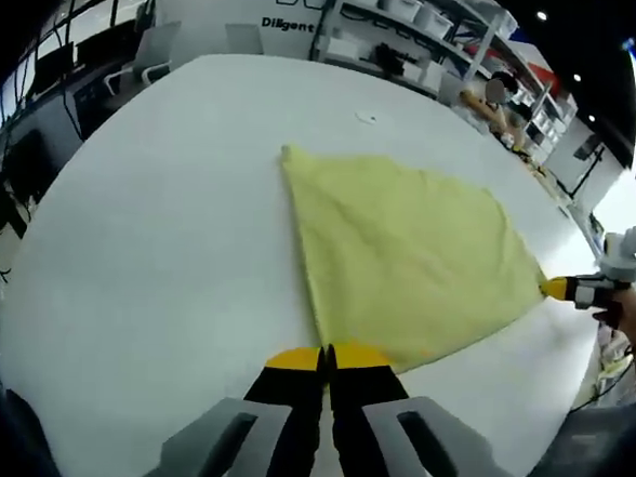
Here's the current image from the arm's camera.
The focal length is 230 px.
Out of the yellow garment located at (408,254) and the spot at pixel (211,350), the one further from the camera is the yellow garment located at (408,254).
The spot at pixel (263,238) appears at a camera distance of 16.4cm.
The spot at pixel (327,159) sits 23.9cm from the camera.
The distance between the camera and the spot at pixel (317,150) comes out to 25.5cm.
In this photo, of the spot at pixel (290,123) and the spot at pixel (354,333), the more distant one is the spot at pixel (290,123).
A straight line from the yellow garment located at (408,254) to the spot at pixel (462,368) would be 10.4cm long.
The distance from the spot at pixel (211,350) to the spot at pixel (327,159) is 21.0cm.
In camera coordinates, the spot at pixel (462,368) has a depth of 13.0cm.
